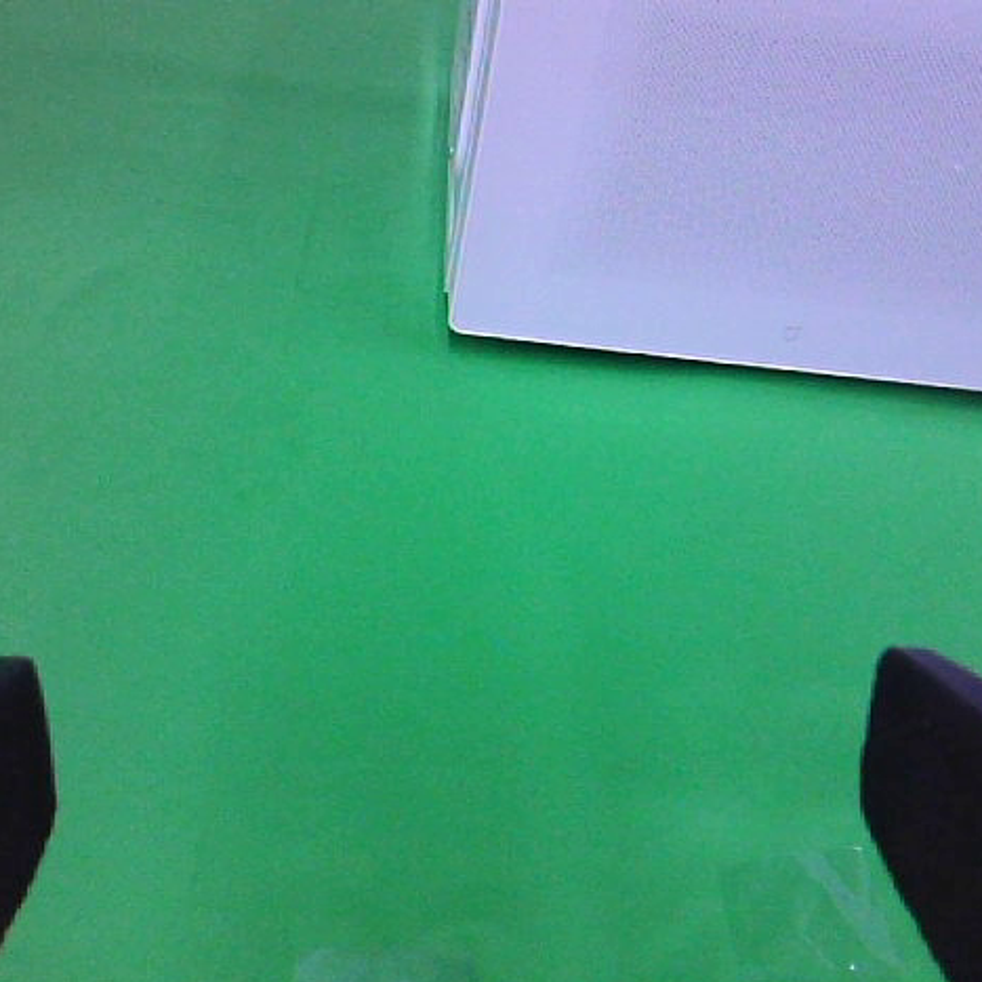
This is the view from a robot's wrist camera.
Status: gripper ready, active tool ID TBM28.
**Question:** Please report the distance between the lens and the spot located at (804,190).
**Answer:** 0.321m.

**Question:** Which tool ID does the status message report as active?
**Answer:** The active tool ID is TBM28.

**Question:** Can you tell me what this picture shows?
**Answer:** It shows a close view of a green surface with the corner of a pale, whitish-lavender object at the upper right and two dark gripper fingers at the lower edges.

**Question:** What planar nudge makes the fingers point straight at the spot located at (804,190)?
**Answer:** Right by 0.108m, up by 0.036m.

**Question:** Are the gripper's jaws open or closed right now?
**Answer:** They are open.

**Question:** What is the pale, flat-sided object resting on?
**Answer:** It is resting on a green surface.

